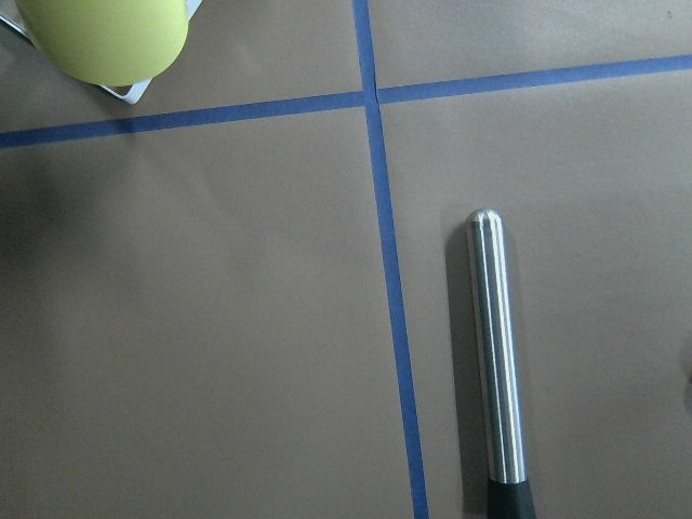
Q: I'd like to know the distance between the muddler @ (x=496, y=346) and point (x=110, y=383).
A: I get 9.9 in.
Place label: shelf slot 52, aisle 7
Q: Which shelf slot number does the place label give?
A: Slot 52
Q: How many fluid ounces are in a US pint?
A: 16 fluid ounces
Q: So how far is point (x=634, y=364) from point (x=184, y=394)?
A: It comes to 11.9 in.
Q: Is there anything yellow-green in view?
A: Yes, at the top left.
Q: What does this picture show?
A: A shiny metal rod with a dark end lies on a flat grey-brown surface marked with crossing blue lines, and part of a rounded object shows in the top left corner.
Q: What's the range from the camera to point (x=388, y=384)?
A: I'd estimate 13.2 in.
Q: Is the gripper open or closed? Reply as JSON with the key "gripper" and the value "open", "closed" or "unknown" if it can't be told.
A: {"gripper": "unknown"}
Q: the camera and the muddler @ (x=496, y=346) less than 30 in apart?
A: Yes.
